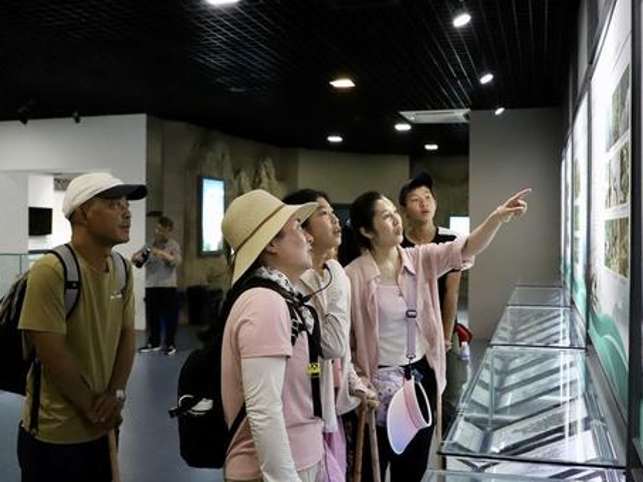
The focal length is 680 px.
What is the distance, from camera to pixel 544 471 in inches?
61.0

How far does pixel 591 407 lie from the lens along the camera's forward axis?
6.88ft

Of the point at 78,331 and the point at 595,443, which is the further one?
the point at 78,331

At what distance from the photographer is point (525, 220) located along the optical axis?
26.9ft

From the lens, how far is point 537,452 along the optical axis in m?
1.71

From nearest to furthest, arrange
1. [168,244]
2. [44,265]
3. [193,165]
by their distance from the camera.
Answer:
[44,265] < [168,244] < [193,165]

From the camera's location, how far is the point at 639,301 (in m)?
1.47

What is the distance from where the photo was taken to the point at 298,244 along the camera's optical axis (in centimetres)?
199

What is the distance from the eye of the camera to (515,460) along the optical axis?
5.25ft

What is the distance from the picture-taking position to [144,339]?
8.96 m

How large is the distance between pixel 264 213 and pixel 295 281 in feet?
1.05

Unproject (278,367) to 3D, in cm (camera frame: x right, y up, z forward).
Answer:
(-11, -32, 172)

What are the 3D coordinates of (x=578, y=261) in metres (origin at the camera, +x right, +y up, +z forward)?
(1.49, -0.12, 3.84)

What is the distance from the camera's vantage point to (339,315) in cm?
230

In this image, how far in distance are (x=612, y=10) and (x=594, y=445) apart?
124cm

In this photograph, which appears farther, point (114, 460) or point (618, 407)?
point (114, 460)

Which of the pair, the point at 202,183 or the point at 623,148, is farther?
the point at 202,183

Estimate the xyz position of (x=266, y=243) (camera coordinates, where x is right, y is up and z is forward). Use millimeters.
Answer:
(-152, -6, 1900)

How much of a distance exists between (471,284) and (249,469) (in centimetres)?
703

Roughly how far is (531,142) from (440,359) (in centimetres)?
607

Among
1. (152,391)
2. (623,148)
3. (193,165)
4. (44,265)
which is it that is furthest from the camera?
(193,165)

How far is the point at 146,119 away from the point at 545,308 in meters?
6.40

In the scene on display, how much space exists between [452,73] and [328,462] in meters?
5.14
